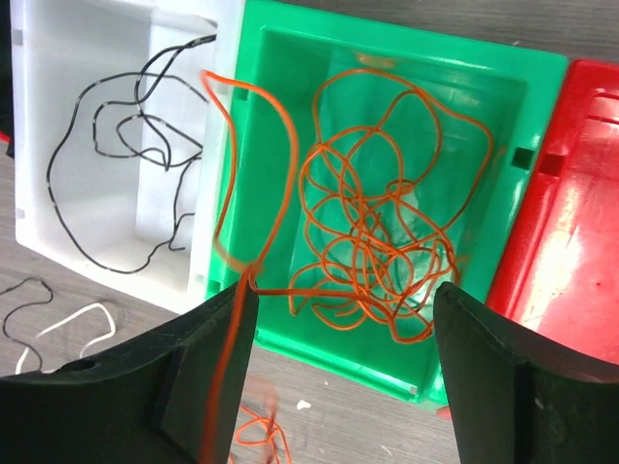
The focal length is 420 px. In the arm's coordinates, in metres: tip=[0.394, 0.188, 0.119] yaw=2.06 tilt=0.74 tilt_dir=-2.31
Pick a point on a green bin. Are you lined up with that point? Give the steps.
Green bin: at (352, 355)
Going straight down, the gripper lands at: (394, 240)
Gap right in the picture ≈ -0.016 m
Gap up in the picture ≈ -0.060 m
Picture right, in the arm's axes = (cos(yaw), sin(yaw)) = (cos(2.06), sin(2.06)) = (-0.470, 0.883)
Picture up, in the arm's axes = (-sin(yaw), cos(yaw)) = (-0.883, -0.470)
Move = gap right × picture right + gap up × picture up = -0.016 × (-0.470, 0.883) + (-0.060) × (-0.883, -0.470) = (0.060, 0.014) m
New position = tip + move = (0.394, 0.188) + (0.060, 0.014) = (0.454, 0.202) m
Distance to move = √(0.060² + 0.014²) = 0.062 m
Lined up (within 0.02 m)? 0.062 ≥ 0.02, so no
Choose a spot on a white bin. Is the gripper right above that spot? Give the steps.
White bin: at (31, 126)
Going straight down, the gripper lands at: (394, 240)
Gap right in the picture ≈ -0.176 m
Gap up in the picture ≈ 0.062 m
Picture right, in the arm's axes = (cos(yaw), sin(yaw)) = (cos(2.06), sin(2.06)) = (-0.470, 0.883)
Picture up, in the arm's axes = (-sin(yaw), cos(yaw)) = (-0.883, -0.470)
Move = gap right × picture right + gap up × picture up = -0.176 × (-0.470, 0.883) + 0.062 × (-0.883, -0.470) = (0.028, -0.185) m
New position = tip + move = (0.394, 0.188) + (0.028, -0.185) = (0.422, 0.003) m
Distance to move = √(0.028² + (-0.185)²) = 0.187 m
Lined up (within 0.02 m)? 0.187 ≥ 0.02, so no
